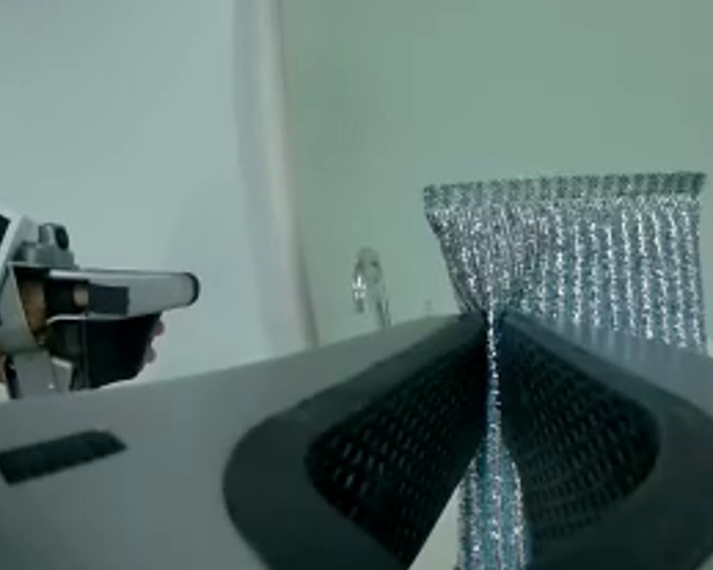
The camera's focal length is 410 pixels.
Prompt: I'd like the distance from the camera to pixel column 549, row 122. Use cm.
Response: 69.1 centimetres

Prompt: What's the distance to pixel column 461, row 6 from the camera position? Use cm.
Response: 69.6 centimetres

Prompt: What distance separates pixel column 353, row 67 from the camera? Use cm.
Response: 80.3 centimetres

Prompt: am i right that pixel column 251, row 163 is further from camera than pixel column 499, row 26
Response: Yes

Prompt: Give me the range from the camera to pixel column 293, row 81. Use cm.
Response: 85.5 centimetres

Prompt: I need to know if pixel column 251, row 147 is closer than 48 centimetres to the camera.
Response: No

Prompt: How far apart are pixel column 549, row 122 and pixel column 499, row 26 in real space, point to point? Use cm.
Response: 22.8 centimetres

